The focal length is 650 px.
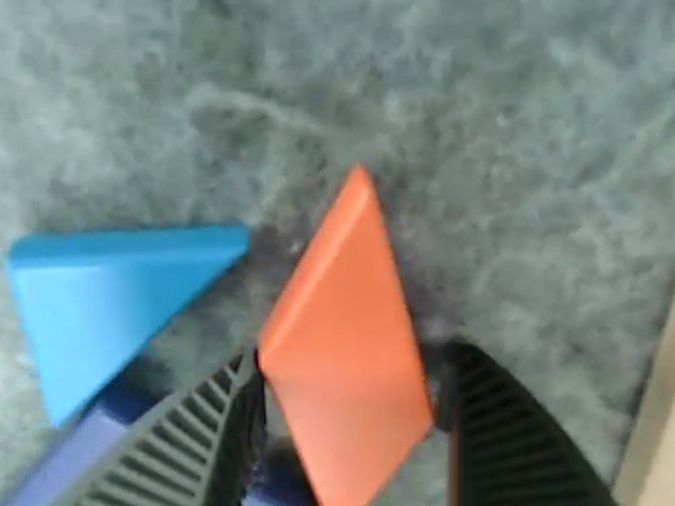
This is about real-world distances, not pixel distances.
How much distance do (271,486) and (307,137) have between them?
67 millimetres

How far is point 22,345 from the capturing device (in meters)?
0.113

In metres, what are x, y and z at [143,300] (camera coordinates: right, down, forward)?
(-0.029, 0.007, 0.097)

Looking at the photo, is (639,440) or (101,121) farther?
(639,440)

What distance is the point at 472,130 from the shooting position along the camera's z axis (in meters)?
0.099

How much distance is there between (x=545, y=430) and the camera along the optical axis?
0.096 m

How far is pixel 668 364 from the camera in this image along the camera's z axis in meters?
0.114

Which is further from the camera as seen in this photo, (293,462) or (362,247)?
(293,462)

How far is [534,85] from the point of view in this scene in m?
0.096

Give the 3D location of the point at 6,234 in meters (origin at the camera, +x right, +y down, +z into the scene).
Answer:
(-0.053, -0.003, 0.104)

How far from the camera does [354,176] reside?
0.320 feet

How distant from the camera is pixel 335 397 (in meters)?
0.108

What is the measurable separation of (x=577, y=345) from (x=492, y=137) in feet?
0.141

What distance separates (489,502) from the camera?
0.084 m

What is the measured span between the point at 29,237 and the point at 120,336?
0.021 metres

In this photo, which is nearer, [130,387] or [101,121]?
[101,121]
